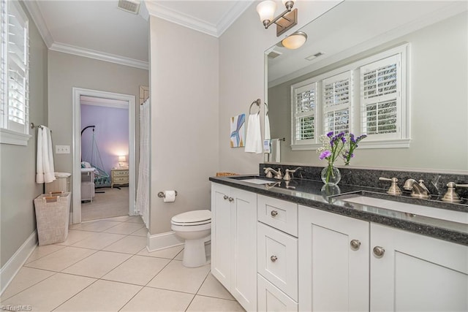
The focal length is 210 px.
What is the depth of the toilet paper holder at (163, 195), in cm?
237.7
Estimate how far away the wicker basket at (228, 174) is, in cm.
235.9
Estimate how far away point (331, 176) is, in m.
1.228
